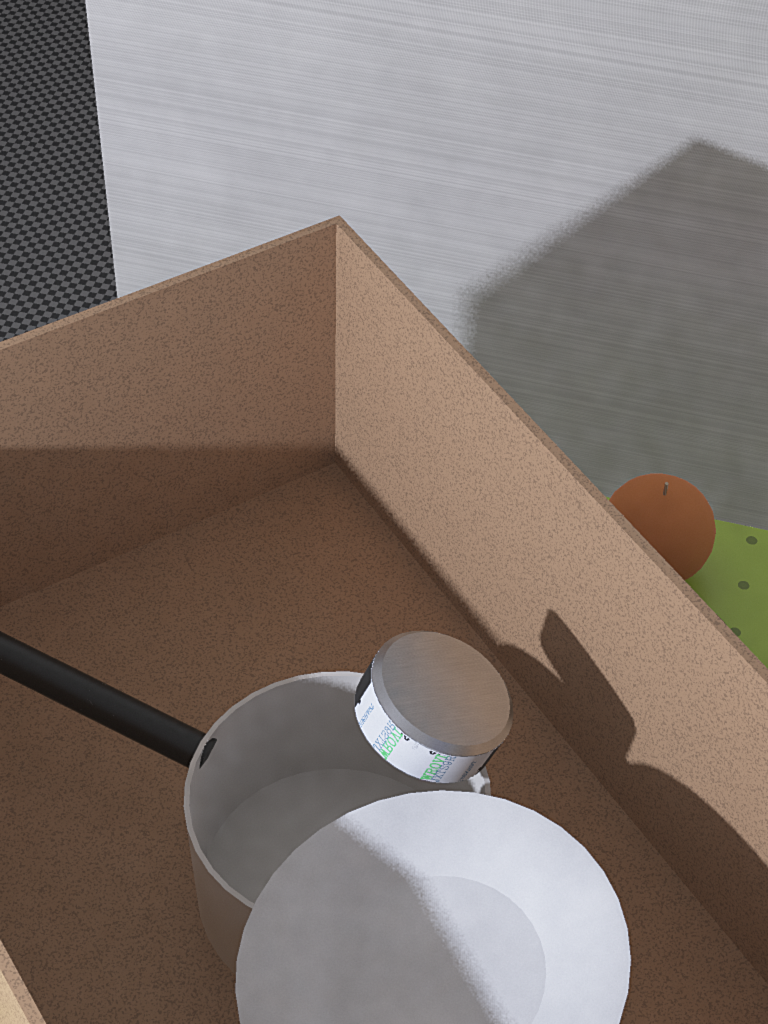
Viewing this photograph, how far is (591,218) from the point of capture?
1.558 m

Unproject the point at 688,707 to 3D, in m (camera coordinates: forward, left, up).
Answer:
(1.032, -0.166, -0.107)

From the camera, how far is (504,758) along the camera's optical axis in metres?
1.178

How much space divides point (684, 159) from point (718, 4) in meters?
0.142

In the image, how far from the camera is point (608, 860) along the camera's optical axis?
113.0 centimetres

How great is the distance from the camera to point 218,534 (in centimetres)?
129.9

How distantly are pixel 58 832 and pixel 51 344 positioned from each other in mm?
292

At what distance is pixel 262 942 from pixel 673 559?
0.410 m

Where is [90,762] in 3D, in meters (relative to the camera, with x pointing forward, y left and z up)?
(1.169, 0.182, -0.155)

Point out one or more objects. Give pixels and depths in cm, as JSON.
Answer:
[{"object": "can", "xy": [433, 707], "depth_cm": 102.7}]

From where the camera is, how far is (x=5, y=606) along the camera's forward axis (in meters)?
1.251

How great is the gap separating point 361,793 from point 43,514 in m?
0.274

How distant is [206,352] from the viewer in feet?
3.933

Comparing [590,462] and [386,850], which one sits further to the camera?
[590,462]

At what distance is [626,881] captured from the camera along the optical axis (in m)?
1.121

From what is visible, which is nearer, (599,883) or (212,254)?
(599,883)

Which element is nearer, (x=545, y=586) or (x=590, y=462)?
(x=545, y=586)

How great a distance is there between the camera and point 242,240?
167.7cm
